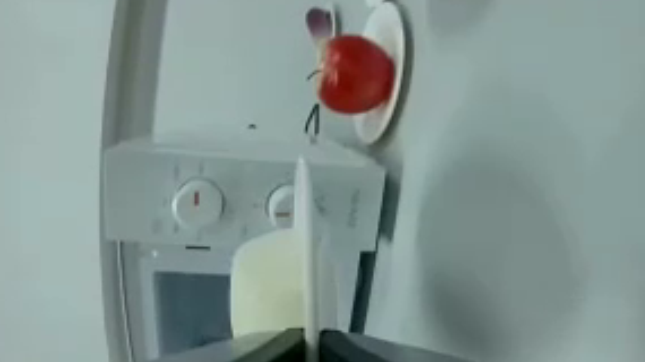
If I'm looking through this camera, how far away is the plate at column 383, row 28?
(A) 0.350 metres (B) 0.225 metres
(A)
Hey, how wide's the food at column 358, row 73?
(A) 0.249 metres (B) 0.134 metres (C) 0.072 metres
(C)
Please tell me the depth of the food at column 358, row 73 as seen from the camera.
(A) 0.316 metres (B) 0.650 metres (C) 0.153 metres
(A)
